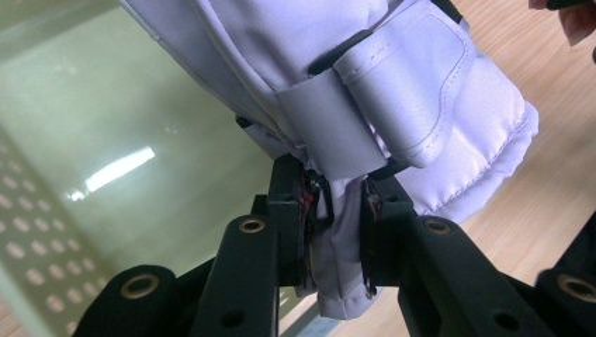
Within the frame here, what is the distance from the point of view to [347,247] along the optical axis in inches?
3.44

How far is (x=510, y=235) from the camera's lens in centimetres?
26.4

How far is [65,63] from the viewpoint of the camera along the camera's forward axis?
219mm

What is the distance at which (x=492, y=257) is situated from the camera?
0.256 metres

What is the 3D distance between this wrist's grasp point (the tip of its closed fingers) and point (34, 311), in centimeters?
12.8

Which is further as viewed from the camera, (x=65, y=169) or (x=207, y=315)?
(x=65, y=169)

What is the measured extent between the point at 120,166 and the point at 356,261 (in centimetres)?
19.0

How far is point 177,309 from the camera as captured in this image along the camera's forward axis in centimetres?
6.0

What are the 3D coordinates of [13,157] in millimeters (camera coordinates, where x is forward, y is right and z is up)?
(187, -175, 7)

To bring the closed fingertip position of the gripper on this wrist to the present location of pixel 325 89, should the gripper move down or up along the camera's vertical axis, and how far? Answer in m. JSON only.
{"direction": "up", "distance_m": 0.026}

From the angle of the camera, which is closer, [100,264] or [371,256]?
[371,256]

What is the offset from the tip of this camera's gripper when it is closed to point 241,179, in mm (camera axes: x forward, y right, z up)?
(115, -52, 0)

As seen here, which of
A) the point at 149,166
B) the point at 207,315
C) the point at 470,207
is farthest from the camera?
the point at 149,166

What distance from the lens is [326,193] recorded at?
0.086 m

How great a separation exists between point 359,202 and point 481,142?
0.050m

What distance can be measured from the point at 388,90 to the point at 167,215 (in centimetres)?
18.9

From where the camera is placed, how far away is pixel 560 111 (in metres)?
0.309

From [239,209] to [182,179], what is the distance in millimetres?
47

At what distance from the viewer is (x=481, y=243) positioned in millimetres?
257

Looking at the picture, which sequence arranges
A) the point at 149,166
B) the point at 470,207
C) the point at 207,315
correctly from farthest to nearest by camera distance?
the point at 149,166 > the point at 470,207 > the point at 207,315

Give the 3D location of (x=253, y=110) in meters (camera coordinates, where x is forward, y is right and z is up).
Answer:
(0.087, -0.013, 0.017)

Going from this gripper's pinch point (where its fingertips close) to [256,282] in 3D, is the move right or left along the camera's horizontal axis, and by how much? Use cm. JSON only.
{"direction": "left", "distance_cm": 1.7}

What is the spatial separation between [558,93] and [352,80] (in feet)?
1.189

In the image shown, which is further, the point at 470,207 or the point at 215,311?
the point at 470,207

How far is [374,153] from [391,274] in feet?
0.107

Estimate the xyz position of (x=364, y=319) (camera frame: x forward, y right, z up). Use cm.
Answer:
(22.1, 4.8, -11.0)

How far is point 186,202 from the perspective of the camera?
0.709 feet
